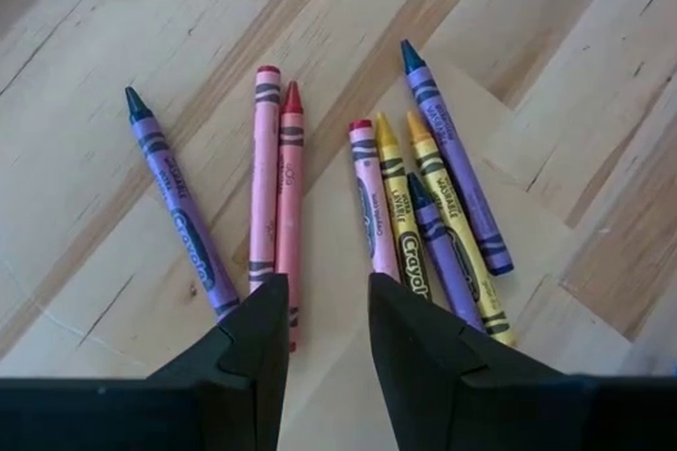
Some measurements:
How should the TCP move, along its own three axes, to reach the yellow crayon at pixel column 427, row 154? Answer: Right: 3.7 cm, up: 2.7 cm, forward: 5.2 cm.
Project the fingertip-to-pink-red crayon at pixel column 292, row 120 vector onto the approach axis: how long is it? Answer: About 5.1 cm.
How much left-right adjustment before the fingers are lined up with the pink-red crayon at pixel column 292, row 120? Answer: Left: 1.1 cm.
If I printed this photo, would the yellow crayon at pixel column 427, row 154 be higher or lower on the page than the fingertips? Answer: Higher.
